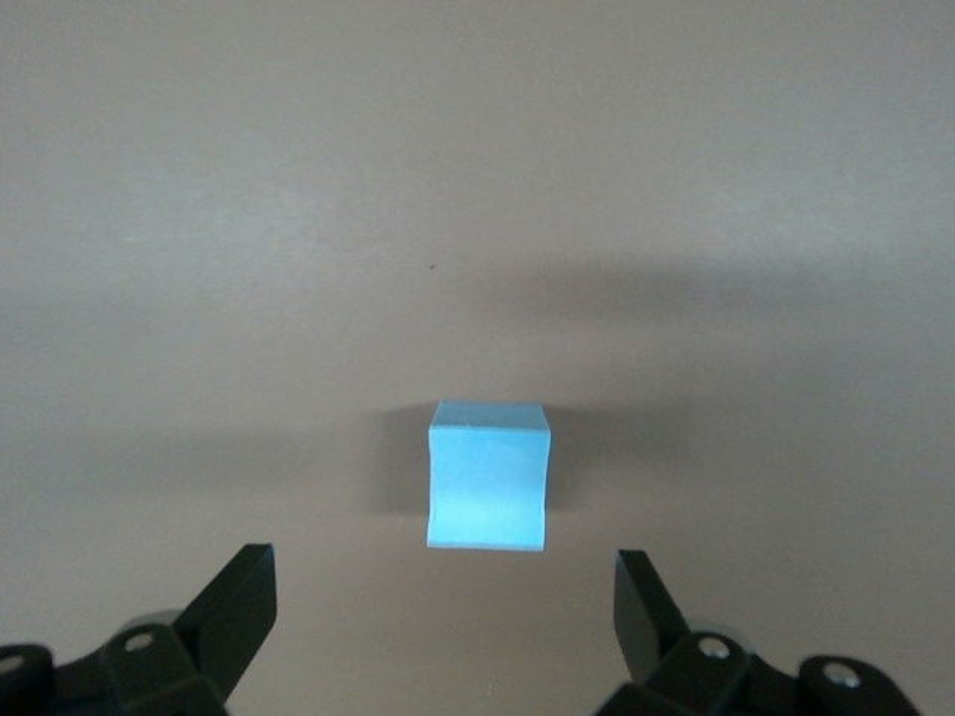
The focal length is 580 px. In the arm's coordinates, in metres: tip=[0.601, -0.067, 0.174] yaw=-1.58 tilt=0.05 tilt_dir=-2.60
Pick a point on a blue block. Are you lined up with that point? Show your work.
Blue block: pixel (488, 446)
Where the gripper would land: (454, 461)
Offset right in the image ≈ 0.017 m
Offset up in the image ≈ 0.007 m
Image right, in the arm's axes = (cos(yaw), sin(yaw)) = (cos(-1.58), sin(-1.58)) = (-0.009, -1.000)
Image up, in the arm's axes = (-sin(yaw), cos(yaw)) = (1.000, -0.009)
Move = offset right · image right + offset up · image up = 0.017 · (-0.009, -1.000) + 0.007 · (1.000, -0.009) = (0.007, -0.017) m
New position = tip + move = (0.601, -0.067) + (0.007, -0.017) = (0.608, -0.084) m
Distance to move = √(0.007² + (-0.017)²) = 0.018 m
Lined up (within 0.02 m)? 0.018 < 0.02, so yes
